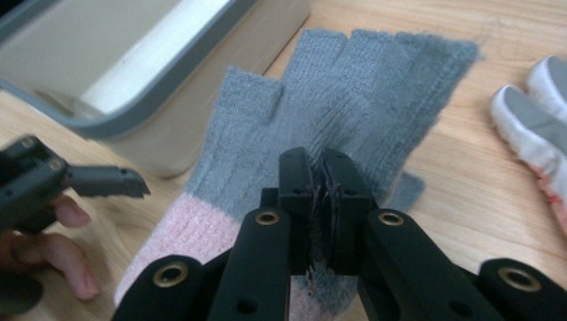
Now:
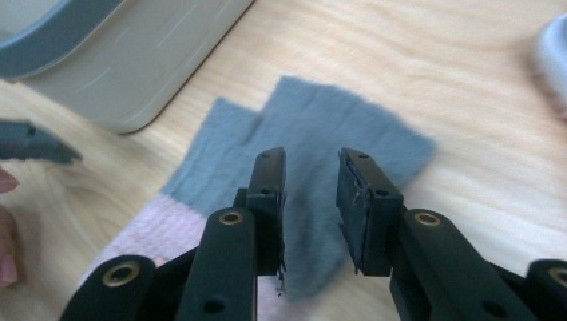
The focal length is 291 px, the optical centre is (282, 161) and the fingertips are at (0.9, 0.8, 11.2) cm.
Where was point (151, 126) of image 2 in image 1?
[191, 170]
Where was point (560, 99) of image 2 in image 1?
[511, 146]
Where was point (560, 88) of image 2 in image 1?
[511, 138]
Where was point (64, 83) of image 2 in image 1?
[137, 141]
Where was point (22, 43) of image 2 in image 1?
[124, 114]
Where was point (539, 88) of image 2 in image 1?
[497, 137]
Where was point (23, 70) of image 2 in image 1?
[116, 132]
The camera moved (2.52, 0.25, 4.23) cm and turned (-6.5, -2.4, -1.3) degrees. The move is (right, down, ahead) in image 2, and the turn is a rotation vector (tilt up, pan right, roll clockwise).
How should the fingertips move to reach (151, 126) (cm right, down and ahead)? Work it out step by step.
In image 1: (191, 170)
Lens distortion: small
With the camera's turn undone = (191, 170) rotated by (6.5, 2.4, 1.3) degrees = (204, 135)
Disparity in x = 204 - 151 = 53 px
Pixels from centre = 204 - 282 = -78 px
Depth = (focal length * move right - pixels from centre * move ahead) / disparity = (291 * 2.52 - (-78) * 4.23) / 53 = (733.32 - (-329.94)) / 53 = 1063.26 / 53 = 20.1 cm
Right of the camera = (x - centre x) * depth / focal length = (151 - 282) * 20.1 / 291 = -9.0 cm
Down from the camera = (y - centre y) * depth / focal length = (126 - 161) * 20.1 / 291 = -2.4 cm
From the fingertips = (right, down, depth) - fingertips = (-9.0, -2.4, 20.1) - (0.9, 0.8, 11.2) = (-9.9, -3.2, 8.9) cm
Between the fingers? no
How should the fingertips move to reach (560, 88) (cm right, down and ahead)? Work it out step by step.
In image 1: (511, 138)
Lens distortion: small
With the camera's turn undone = (511, 138) rotated by (6.5, 2.4, 1.3) degrees = (536, 109)
Disparity in x = 536 - 560 = -24 px
Pixels from centre = 536 - 282 = 254 px
Depth = (focal length * move right - pixels from centre * move ahead) / disparity = (291 * 2.52 - 254 * 4.23) / (-24) = (733.32 - 1074.42) / (-24) = -341.1 / (-24) = 14.2 cm
Right of the camera = (x - centre x) * depth / focal length = (560 - 282) * 14.2 / 291 = 13.6 cm
Down from the camera = (y - centre y) * depth / focal length = (88 - 161) * 14.2 / 291 = -3.6 cm
From the fingertips = (right, down, depth) - fingertips = (13.6, -3.6, 14.2) - (0.9, 0.8, 11.2) = (12.7, -4.4, 3.0) cm
Between the fingers? no
